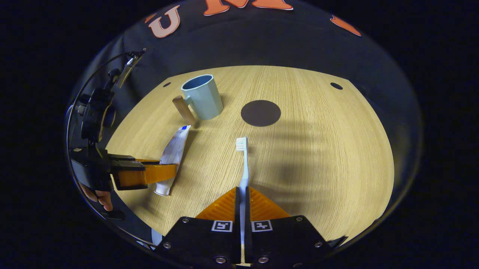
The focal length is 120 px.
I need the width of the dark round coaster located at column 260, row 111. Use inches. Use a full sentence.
To fit around the dark round coaster located at column 260, row 111, the fingers should spread 3.2 in.
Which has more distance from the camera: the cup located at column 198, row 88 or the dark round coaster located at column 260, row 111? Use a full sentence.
Between the dark round coaster located at column 260, row 111 and the cup located at column 198, row 88, the object deeper in the scene is the dark round coaster.
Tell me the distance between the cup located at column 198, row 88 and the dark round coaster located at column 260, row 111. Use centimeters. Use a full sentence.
Measured in 3D, the distance from the cup located at column 198, row 88 to the dark round coaster located at column 260, row 111 is 13.2 cm.
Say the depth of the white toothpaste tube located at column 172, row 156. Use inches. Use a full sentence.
Seen from the camera, the white toothpaste tube located at column 172, row 156 lies at a depth of 7.4 in.
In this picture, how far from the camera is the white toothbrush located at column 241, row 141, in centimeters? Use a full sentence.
In camera coordinates, the white toothbrush located at column 241, row 141 has a depth of 17.9 cm.
